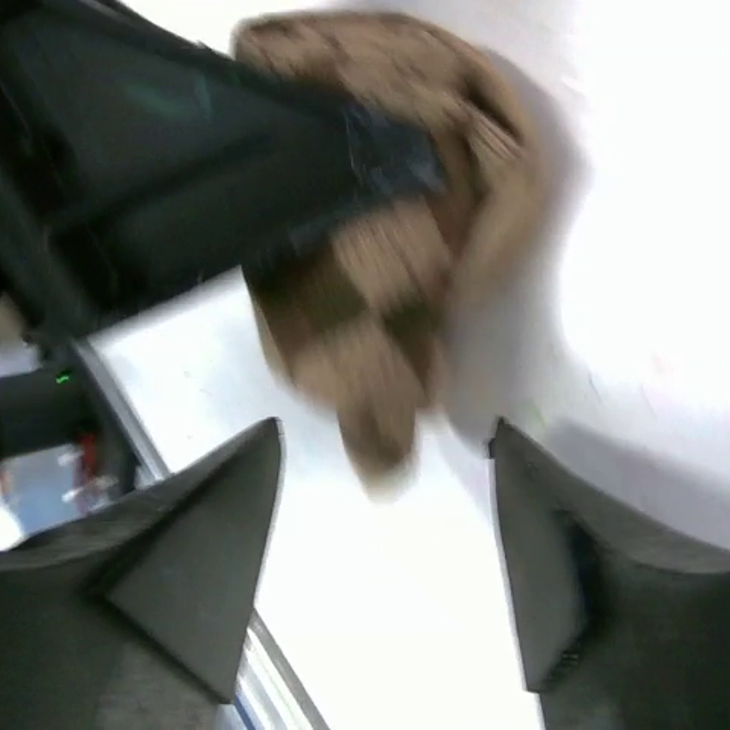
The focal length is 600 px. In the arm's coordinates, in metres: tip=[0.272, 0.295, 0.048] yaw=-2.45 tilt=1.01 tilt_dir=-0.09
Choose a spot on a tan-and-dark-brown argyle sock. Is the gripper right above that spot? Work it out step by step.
Tan-and-dark-brown argyle sock: at (352, 320)
Where the gripper would land: (411, 428)
Offset right in the picture ≈ -0.008 m
Offset up in the picture ≈ 0.028 m
Picture right, in the arm's axes = (cos(yaw), sin(yaw)) = (cos(-2.45), sin(-2.45)) = (-0.770, -0.638)
Picture up, in the arm's axes = (-sin(yaw), cos(yaw)) = (0.638, -0.770)
Move = offset right * picture right + offset up * picture up = -0.008 * (-0.770, -0.638) + 0.028 * (0.638, -0.770) = (0.024, -0.016) m
New position = tip + move = (0.272, 0.295) + (0.024, -0.016) = (0.296, 0.279) m
Distance to move = sqrt(0.024^2 + (-0.016)^2) = 0.029 m
Lined up (within 0.02 m)? 0.029 >= 0.02, so no
